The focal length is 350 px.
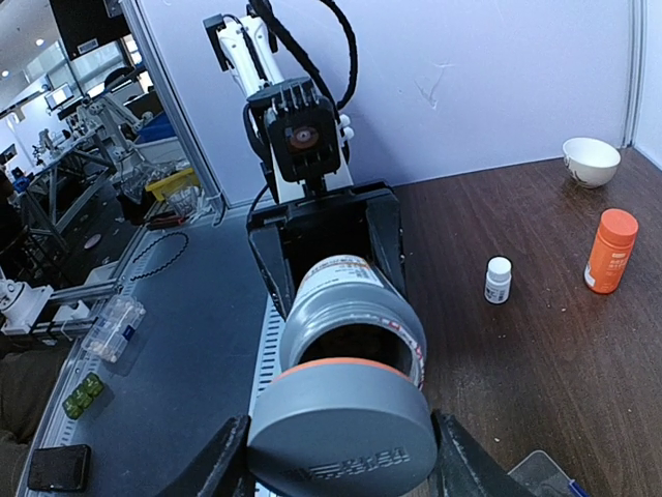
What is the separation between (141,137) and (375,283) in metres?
0.98

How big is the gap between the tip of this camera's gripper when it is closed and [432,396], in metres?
0.31

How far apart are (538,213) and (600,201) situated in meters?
0.14

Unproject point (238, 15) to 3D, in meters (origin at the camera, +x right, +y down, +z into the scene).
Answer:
(-0.179, -0.420, 0.529)

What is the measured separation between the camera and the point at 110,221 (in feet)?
9.82

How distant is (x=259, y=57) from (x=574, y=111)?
26.74 inches

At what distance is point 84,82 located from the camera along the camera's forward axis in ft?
10.97

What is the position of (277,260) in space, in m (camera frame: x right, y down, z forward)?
(-0.033, 0.008, 0.196)

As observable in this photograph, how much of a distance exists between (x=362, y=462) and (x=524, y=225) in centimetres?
54.5

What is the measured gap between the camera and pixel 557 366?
33.7 cm

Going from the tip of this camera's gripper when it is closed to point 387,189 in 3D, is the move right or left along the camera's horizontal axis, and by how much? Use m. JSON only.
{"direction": "right", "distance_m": 0.031}

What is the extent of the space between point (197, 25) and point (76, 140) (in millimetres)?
3582

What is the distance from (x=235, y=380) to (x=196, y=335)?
0.12m

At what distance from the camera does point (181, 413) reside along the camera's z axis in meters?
0.41

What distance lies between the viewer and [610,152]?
507 millimetres

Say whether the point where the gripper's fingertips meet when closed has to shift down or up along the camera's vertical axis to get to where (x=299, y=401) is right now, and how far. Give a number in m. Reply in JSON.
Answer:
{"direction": "up", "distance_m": 0.019}

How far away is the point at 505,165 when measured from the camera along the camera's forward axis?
28.24 inches

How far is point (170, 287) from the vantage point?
628 millimetres

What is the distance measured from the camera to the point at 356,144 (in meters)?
0.70

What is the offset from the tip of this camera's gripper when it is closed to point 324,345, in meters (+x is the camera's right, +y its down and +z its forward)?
(-0.006, -0.021, 0.024)

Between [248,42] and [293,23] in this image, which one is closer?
[248,42]

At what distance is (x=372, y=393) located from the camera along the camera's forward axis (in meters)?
0.07

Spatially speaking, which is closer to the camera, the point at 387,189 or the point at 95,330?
the point at 387,189

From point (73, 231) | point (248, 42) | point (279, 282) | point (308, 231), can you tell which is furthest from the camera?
point (73, 231)

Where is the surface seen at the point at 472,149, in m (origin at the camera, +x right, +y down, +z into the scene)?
(0.292, -0.206, 0.698)

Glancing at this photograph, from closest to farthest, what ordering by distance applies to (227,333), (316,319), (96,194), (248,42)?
1. (316,319)
2. (248,42)
3. (227,333)
4. (96,194)

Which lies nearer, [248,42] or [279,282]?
[279,282]
